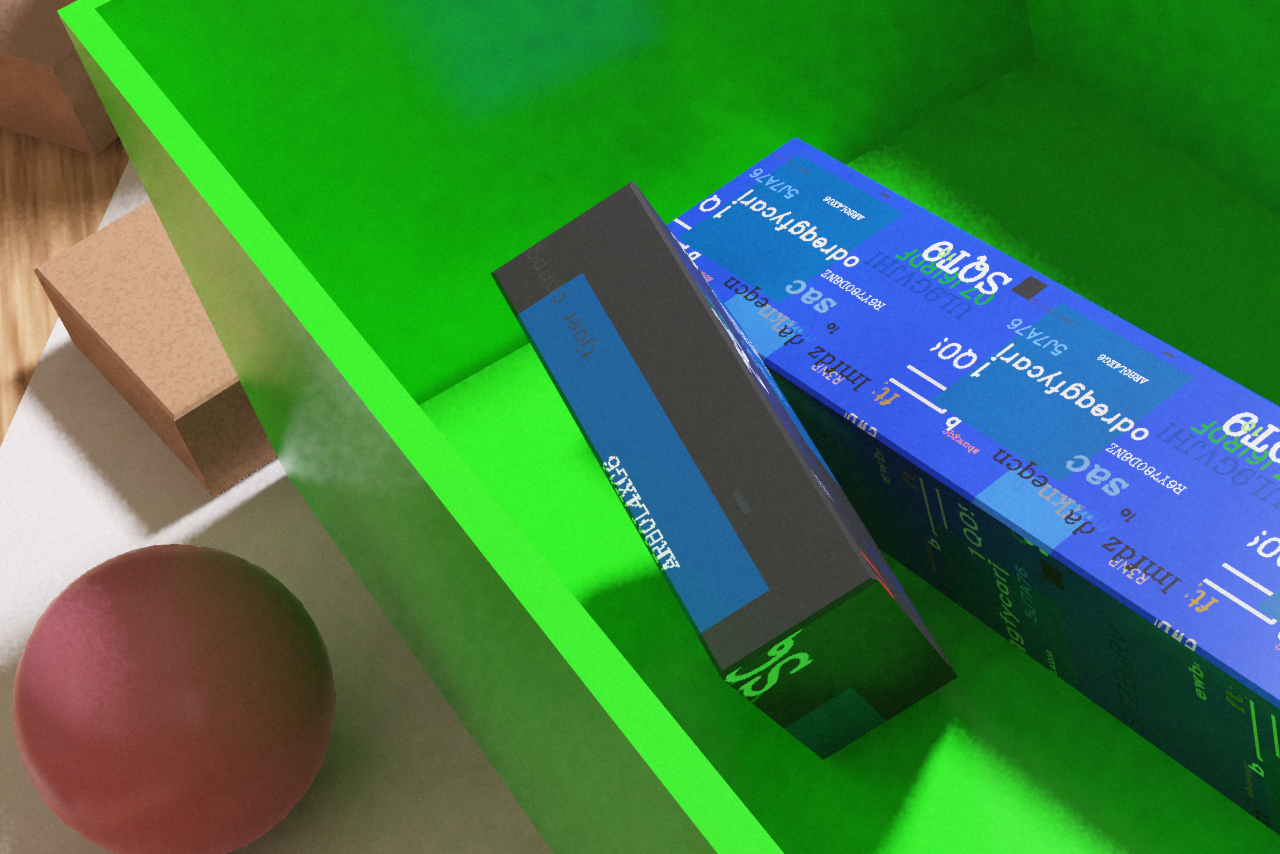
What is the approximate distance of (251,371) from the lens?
0.46 metres

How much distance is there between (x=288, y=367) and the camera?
0.40m

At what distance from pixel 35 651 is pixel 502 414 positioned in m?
0.12

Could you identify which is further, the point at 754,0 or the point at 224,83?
the point at 754,0

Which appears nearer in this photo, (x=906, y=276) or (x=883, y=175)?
(x=906, y=276)

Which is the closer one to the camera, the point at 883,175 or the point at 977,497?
the point at 977,497

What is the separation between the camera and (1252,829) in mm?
385

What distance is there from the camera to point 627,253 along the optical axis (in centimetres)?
38.1

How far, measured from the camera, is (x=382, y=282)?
494 millimetres

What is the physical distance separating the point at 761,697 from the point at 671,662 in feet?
0.24

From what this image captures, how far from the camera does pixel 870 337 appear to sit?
439mm

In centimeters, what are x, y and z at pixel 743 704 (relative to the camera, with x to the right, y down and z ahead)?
(1.9, 5.0, 43.2)

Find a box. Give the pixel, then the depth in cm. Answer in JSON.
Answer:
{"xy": [721, 477], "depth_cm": 36.4}

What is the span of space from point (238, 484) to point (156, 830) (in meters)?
0.12

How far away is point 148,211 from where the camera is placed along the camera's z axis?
0.56 m

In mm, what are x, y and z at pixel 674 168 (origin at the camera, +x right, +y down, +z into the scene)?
(7, -55, 516)

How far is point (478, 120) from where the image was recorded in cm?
48.5

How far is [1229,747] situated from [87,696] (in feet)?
0.62
